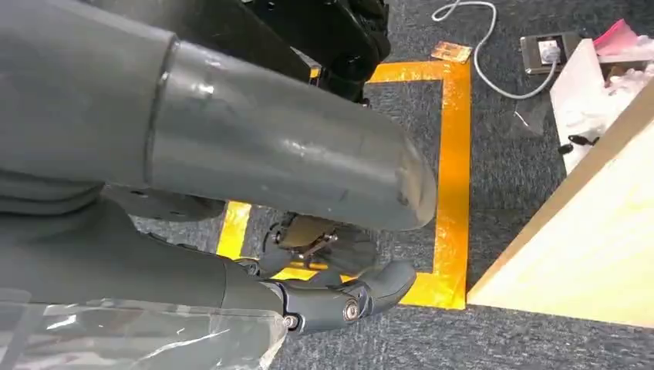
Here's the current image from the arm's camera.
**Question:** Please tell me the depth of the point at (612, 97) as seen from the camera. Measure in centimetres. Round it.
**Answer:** 54 centimetres

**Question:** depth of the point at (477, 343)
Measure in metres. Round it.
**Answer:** 0.60 metres

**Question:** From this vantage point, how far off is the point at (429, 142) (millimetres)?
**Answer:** 804 millimetres

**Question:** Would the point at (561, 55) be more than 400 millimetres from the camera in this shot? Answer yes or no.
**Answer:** yes

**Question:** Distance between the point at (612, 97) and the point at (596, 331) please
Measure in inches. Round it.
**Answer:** 16 inches

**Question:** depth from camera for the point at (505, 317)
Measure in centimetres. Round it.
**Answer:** 61 centimetres

